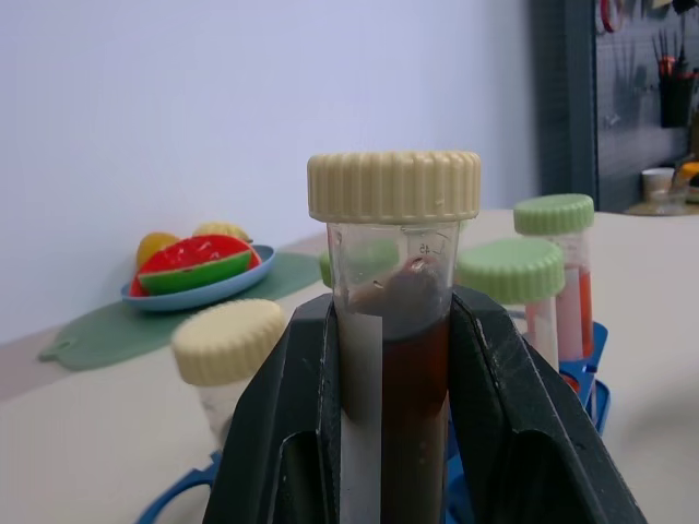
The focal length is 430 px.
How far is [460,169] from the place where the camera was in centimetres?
7.0

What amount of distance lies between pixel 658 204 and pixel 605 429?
1395mm

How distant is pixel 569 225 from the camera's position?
185mm

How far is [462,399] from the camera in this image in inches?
2.98

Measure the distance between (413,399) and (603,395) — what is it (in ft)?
0.67

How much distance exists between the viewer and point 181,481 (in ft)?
0.58

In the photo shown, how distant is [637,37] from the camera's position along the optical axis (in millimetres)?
1191

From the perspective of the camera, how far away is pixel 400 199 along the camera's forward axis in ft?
0.23

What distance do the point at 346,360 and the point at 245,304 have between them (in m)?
0.07

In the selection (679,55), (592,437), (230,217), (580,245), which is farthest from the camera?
(679,55)

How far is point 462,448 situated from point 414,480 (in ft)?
0.05

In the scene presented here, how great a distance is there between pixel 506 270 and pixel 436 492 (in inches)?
2.85

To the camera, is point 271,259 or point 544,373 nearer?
point 544,373

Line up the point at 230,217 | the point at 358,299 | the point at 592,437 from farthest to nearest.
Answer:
the point at 230,217 > the point at 358,299 > the point at 592,437

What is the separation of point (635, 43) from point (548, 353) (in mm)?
1425

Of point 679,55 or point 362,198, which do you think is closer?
point 362,198

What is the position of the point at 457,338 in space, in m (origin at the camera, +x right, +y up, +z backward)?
(0.020, -0.014, -0.081)

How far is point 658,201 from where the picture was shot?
131.6 cm

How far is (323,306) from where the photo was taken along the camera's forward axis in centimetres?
8.5

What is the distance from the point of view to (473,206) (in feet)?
0.24

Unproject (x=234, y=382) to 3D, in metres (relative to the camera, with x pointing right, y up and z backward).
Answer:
(-0.033, -0.034, -0.122)

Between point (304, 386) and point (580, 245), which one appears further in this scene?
point (580, 245)

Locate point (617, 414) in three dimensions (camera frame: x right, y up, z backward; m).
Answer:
(0.141, -0.080, -0.225)
